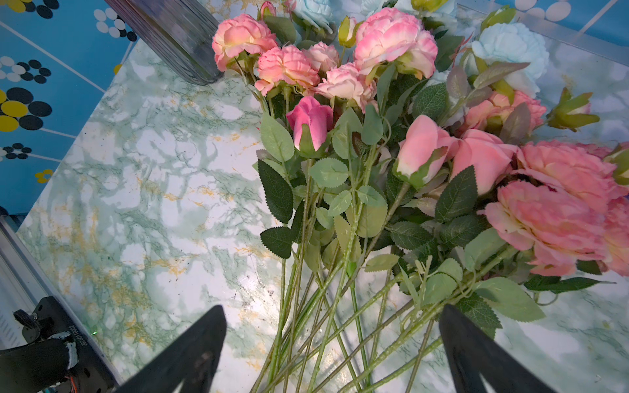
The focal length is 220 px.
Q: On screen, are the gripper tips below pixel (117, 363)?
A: No.
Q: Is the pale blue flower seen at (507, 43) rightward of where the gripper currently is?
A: Yes.
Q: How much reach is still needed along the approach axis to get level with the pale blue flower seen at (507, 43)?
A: I'd say 6 inches.
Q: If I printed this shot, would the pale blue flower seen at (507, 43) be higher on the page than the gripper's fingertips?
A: Yes.
